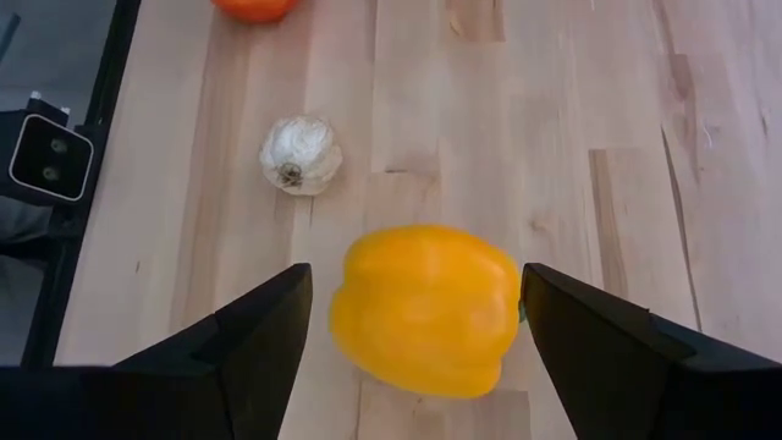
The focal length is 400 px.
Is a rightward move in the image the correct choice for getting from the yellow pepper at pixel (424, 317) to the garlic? no
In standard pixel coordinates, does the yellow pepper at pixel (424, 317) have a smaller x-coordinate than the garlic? no
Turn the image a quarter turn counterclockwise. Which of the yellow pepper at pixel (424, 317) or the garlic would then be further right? the yellow pepper
